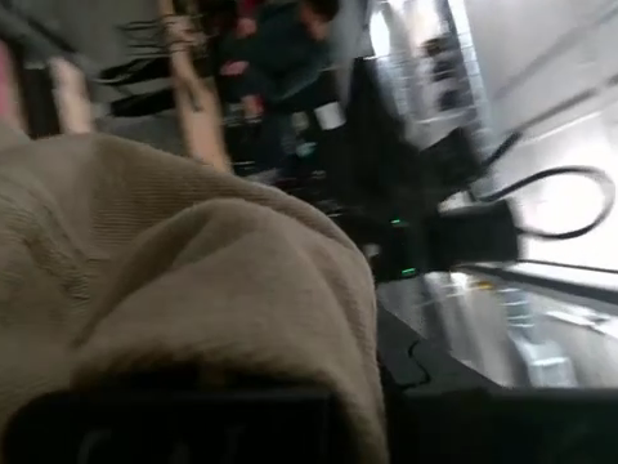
Prompt: How far away from the viewer does the spot at x=365, y=137 sit, in m?
Response: 0.36 meters

Prompt: What's the range from the camera to the spot at x=155, y=135, in m?
Response: 2.52 meters

Prompt: Does the spot at x=453, y=71 or the spot at x=513, y=84 sit farther from the camera?
Response: the spot at x=453, y=71

Prompt: Tell me how far into the scene the spot at x=574, y=150 sits, measured from the camera. Give it in m.
Response: 3.18 meters

Prompt: Hey, which is nearer the camera, the spot at x=470, y=168 or the spot at x=455, y=312?
Response: the spot at x=470, y=168

Prompt: Can you estimate how far the spot at x=574, y=150 is from the spot at x=455, y=312, in m?
Response: 2.34 meters

